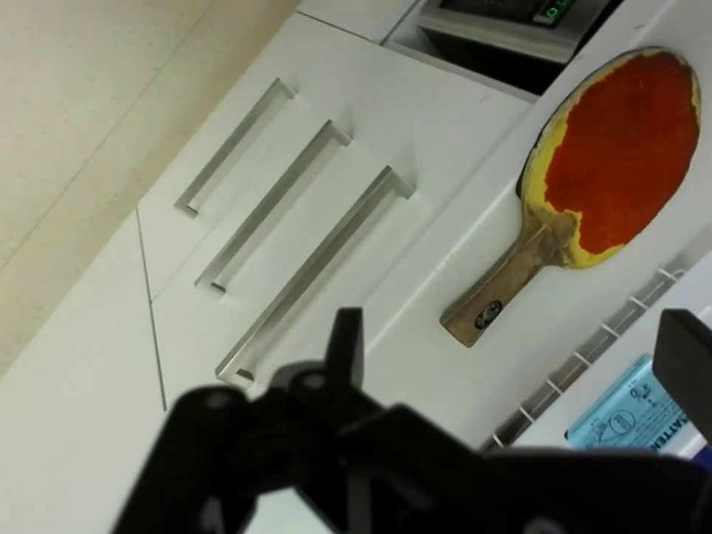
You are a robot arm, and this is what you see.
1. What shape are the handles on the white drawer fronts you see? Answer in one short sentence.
They are long, straight bars with squared-off ends.
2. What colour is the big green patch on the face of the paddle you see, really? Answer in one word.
Red
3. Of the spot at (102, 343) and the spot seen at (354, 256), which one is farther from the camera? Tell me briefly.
The spot at (102, 343) is more distant.
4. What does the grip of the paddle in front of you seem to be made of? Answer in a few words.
Worn, brownish wood.
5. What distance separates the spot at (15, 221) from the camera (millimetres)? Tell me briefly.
Close to 1158 millimeters.
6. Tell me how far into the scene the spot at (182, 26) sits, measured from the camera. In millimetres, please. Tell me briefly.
That's 1095 millimeters.
